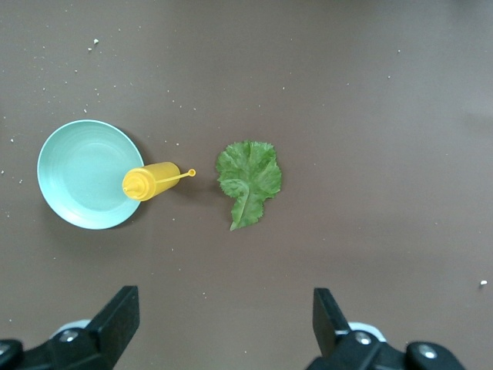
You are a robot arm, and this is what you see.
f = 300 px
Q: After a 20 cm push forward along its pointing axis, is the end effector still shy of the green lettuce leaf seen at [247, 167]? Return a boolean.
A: True
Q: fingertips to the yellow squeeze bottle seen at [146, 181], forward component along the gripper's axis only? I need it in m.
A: 0.249 m
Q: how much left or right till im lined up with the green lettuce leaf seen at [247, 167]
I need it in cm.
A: 1.3 cm right
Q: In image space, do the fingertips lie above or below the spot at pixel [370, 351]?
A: Above
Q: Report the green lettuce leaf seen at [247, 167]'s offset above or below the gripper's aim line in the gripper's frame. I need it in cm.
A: 4.9 cm up
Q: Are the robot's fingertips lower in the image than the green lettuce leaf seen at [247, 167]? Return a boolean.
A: True
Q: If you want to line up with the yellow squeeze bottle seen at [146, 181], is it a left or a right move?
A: Left
